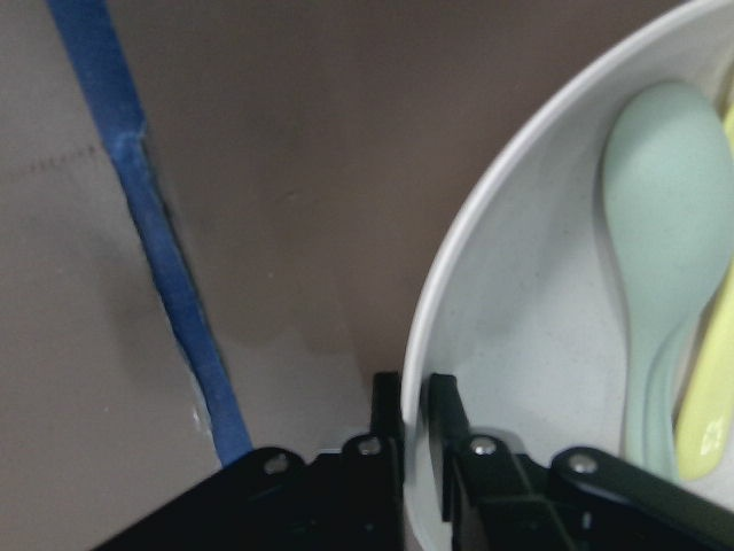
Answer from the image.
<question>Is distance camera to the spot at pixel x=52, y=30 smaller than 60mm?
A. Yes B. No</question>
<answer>B</answer>
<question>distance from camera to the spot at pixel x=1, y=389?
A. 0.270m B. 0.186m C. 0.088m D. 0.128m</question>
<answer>D</answer>
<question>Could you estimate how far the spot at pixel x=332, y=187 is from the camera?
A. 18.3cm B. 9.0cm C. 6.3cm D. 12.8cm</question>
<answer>D</answer>
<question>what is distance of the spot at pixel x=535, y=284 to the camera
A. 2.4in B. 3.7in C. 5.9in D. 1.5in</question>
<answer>C</answer>
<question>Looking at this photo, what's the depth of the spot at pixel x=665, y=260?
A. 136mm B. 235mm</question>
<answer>A</answer>
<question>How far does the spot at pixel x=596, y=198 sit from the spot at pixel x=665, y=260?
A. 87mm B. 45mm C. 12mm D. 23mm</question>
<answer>D</answer>
